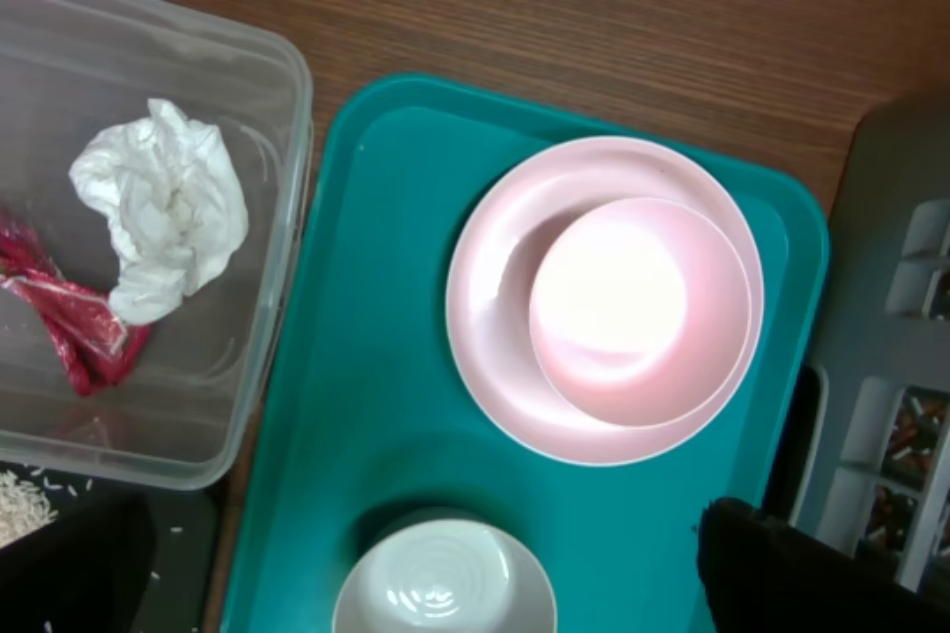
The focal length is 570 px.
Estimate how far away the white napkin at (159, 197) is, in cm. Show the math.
Physical size ~ 8.9 cm
Edge pixels: (136, 120), (190, 294)
Size in pixels = sqrt((190 - 136)**2 + (294 - 120)**2) = 182 px
Depth = focal length * physical size / size in pixels = 570 * 8.9 / 182 = 27.9 cm
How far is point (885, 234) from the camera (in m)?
0.308
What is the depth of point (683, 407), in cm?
31.7
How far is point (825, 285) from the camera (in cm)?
34.1
